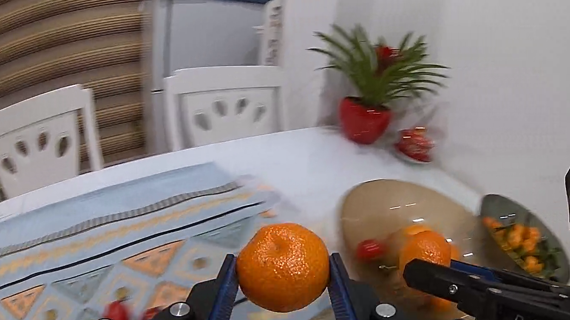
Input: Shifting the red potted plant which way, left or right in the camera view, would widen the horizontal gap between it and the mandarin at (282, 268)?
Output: right
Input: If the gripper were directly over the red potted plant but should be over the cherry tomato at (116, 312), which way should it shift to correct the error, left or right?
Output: left
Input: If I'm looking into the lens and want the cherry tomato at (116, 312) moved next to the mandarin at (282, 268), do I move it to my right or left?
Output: left
